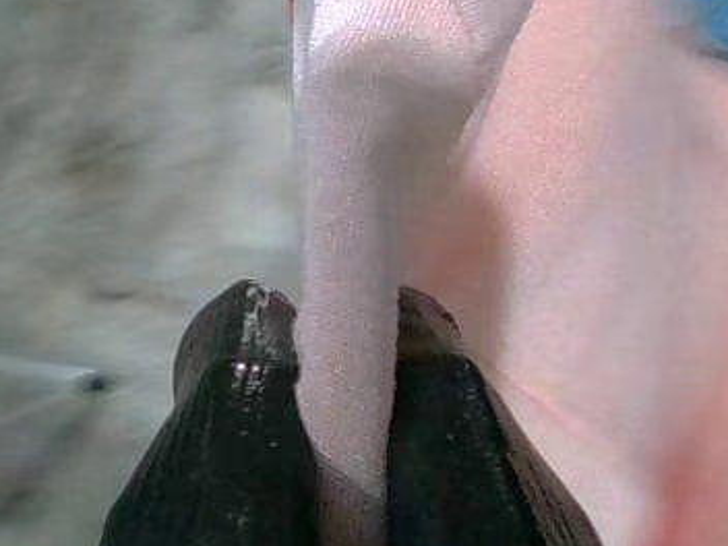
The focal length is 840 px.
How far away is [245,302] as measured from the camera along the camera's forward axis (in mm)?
74

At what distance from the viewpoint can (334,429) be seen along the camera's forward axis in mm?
66

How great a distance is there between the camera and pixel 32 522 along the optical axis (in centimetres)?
87.0

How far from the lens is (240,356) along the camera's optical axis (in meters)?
0.067

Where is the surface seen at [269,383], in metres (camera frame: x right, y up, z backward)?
(-0.008, -0.009, -0.066)

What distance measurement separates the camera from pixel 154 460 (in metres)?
0.063

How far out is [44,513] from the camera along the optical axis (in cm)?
87.6

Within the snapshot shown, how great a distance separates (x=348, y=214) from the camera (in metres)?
0.069

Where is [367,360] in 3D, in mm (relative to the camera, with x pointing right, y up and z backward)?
(0, -7, -68)

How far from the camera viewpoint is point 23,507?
882 mm

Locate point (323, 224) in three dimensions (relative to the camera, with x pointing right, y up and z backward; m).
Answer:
(-0.004, 0.004, -0.070)

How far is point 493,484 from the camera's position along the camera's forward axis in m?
0.062
